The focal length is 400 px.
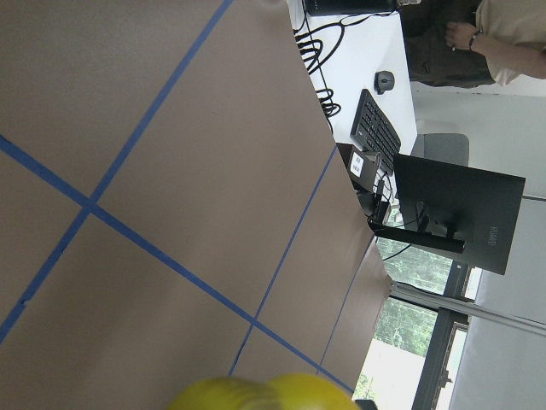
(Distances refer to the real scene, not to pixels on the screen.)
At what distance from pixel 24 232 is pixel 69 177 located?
45 millimetres

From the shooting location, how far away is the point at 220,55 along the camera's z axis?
35.0 centimetres

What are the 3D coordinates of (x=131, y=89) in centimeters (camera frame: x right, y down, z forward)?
(-10.5, -8.7, 29.4)

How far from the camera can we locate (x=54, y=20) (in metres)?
0.260

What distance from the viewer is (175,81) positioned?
1.048 ft

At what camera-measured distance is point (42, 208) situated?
255 mm

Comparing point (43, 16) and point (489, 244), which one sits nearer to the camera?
point (43, 16)

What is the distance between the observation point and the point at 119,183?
0.952ft

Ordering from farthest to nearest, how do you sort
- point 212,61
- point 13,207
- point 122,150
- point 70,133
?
point 212,61, point 122,150, point 70,133, point 13,207

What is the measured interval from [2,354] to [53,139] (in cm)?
13.9

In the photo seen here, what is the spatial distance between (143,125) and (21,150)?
8.5cm

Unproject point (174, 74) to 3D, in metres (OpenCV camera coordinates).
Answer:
(-0.079, -0.106, 0.319)

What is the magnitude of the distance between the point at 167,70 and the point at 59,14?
81 millimetres

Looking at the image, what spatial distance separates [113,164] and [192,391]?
203 mm

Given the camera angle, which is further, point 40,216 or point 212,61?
point 212,61

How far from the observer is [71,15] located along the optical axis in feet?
0.876

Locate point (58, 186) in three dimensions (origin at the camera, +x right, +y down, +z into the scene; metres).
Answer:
(-0.142, -0.013, 0.261)

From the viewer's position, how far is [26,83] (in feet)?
0.816

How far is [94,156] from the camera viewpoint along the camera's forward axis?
0.907 feet

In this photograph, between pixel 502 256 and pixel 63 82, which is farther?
pixel 502 256

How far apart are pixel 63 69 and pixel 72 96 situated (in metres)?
0.018

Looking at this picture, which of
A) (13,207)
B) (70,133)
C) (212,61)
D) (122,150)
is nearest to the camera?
(13,207)

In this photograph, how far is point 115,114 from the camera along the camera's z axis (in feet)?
0.937
